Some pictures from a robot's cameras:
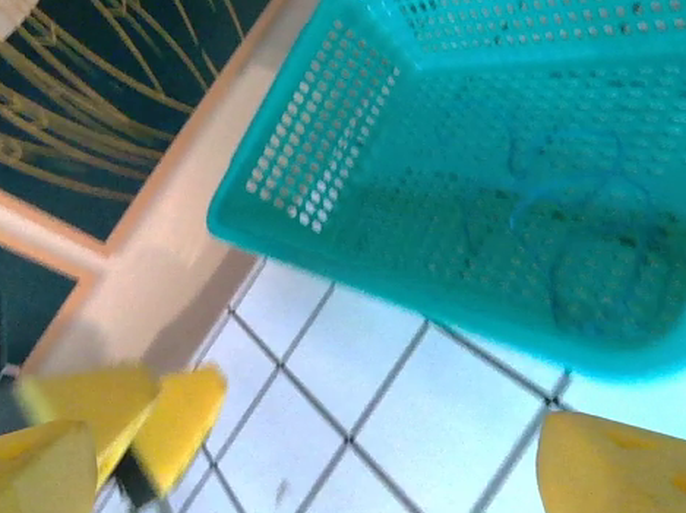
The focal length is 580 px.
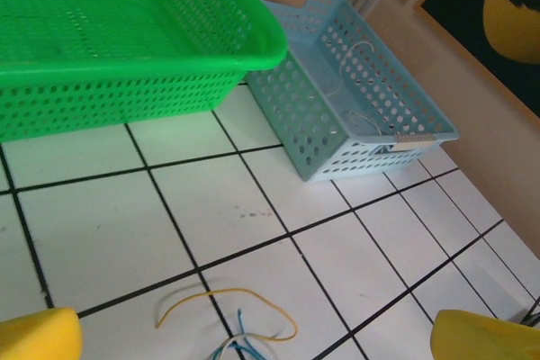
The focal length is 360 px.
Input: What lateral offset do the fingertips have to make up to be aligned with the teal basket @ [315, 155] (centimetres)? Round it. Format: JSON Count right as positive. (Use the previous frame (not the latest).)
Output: {"right_cm": 1}
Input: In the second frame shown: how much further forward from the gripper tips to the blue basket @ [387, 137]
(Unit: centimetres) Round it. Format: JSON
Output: {"value_cm": 27}
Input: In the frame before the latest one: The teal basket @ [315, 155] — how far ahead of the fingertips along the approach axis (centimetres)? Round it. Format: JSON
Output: {"value_cm": 40}
